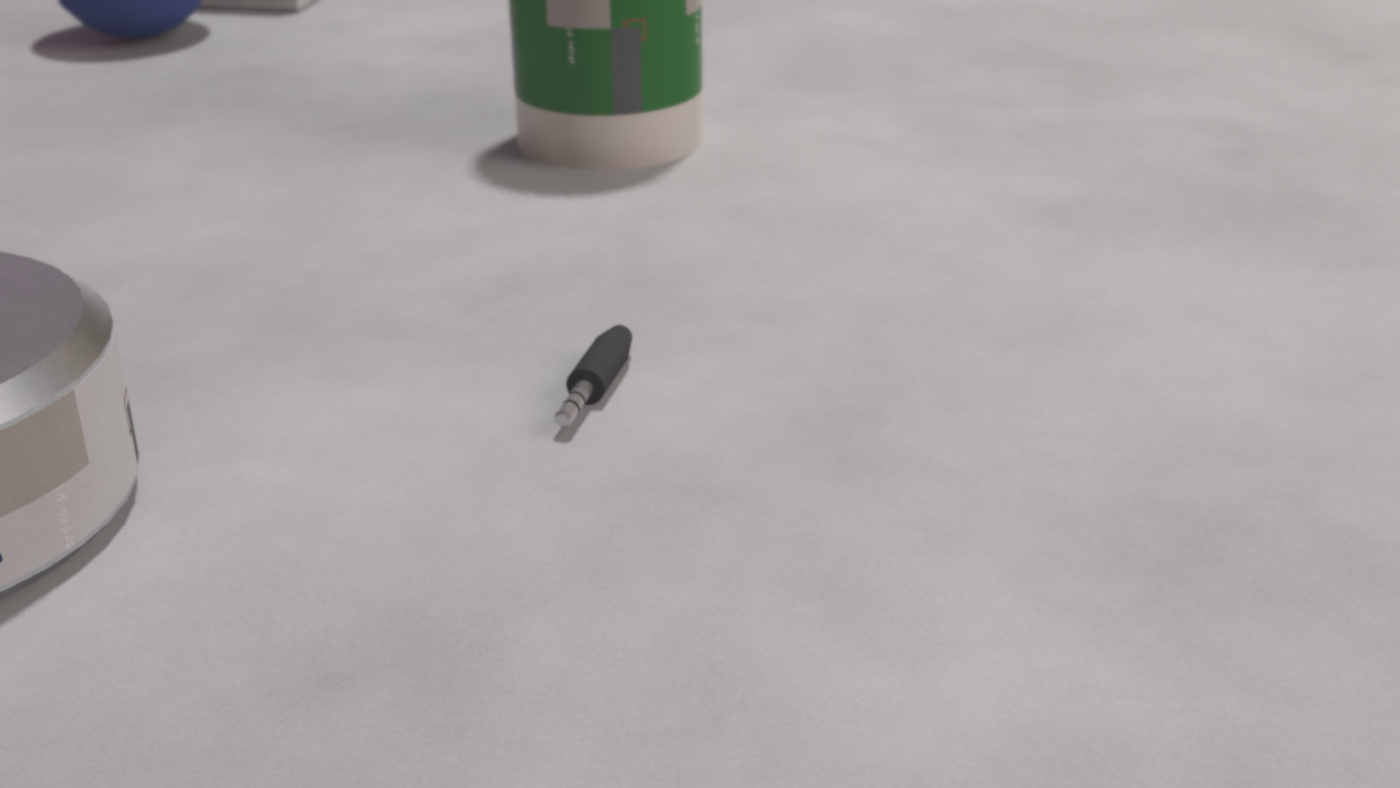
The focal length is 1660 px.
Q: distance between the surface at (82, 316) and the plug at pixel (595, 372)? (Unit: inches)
3.7 inches

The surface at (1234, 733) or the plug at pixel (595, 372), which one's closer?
The surface at (1234, 733)

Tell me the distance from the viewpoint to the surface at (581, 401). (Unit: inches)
12.3 inches

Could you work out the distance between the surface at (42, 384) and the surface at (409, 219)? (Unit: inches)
6.4 inches

